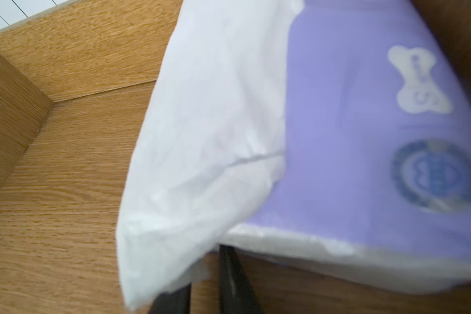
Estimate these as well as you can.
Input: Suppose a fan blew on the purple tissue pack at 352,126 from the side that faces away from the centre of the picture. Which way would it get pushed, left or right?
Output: left
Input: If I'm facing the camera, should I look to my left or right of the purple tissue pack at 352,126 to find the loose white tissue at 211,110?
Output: right
